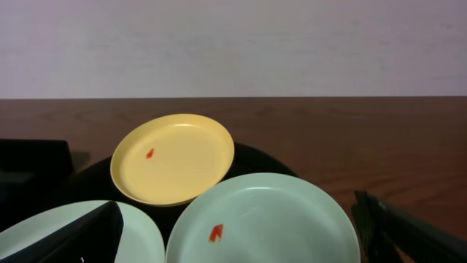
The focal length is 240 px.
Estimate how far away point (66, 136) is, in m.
0.480
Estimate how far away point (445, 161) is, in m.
0.376
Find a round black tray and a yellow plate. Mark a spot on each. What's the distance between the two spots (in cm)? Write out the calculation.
Round black tray: at (95, 175), depth ≈ 35.3 cm
Yellow plate: at (175, 157), depth ≈ 37.4 cm
Offset in the image plane ≈ 11.9 cm
Depth offset = 37.4 - 35.3 = 2.1 cm
Straight-line distance = sqrt(offset in the image plane^2 + depth offset^2) = sqrt(11.9^2 + 2.1^2) = 12.1 cm
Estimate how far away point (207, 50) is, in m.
0.564
